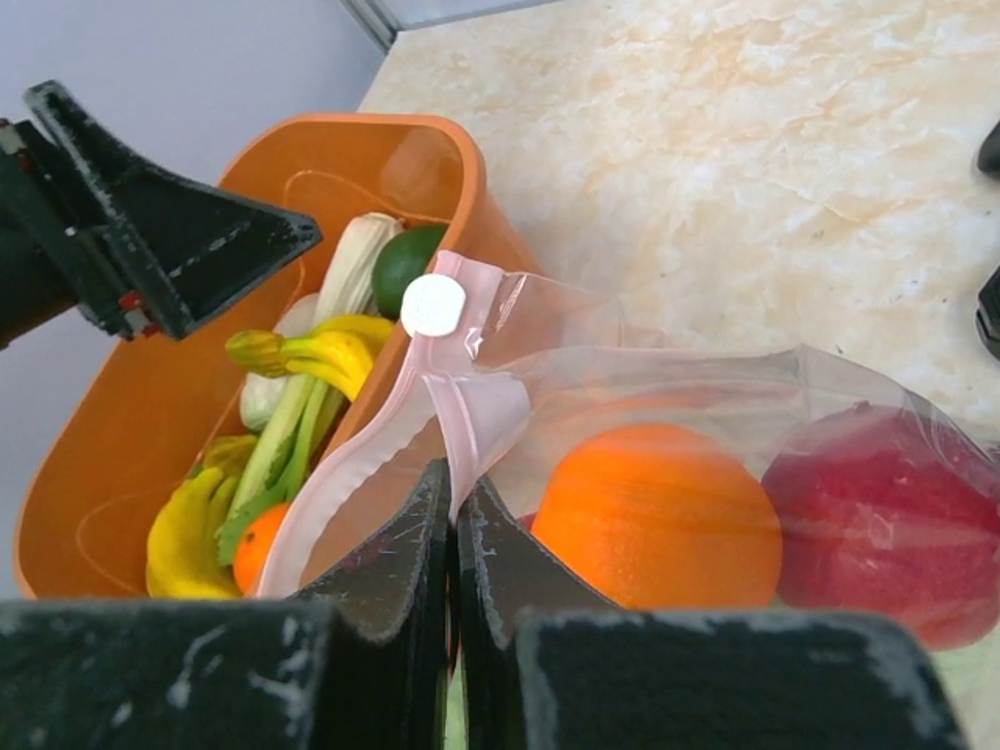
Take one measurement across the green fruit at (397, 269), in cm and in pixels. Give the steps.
Actual span ≈ 6.9 cm
Endpoints: (377, 304), (422, 227)
Apparent span = √((422 - 377)² + (304 - 227)²) = 89 px
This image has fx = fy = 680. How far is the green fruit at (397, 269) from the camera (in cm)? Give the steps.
Depth = focal length · actual span / apparent span = 680 · 6.9 / 89 = 52.7 cm
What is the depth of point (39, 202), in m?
0.25
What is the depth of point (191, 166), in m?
0.73
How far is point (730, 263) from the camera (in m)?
0.46
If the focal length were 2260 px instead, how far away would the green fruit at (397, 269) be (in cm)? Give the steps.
Depth = focal length · actual span / apparent span = 2260 · 6.9 / 89 = 175.2 cm
